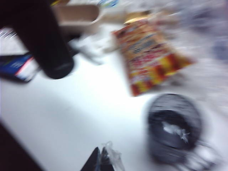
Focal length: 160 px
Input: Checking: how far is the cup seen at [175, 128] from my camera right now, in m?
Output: 0.279 m from the camera.
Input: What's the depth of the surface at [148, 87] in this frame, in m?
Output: 0.340 m or so.
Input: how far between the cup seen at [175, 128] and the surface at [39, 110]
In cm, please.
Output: About 28.1 cm, straight-line.
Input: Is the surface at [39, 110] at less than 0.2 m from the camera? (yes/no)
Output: no
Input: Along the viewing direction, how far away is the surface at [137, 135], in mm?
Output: It's roughly 299 mm from the lens.
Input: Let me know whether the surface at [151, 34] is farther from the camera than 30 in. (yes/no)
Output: no
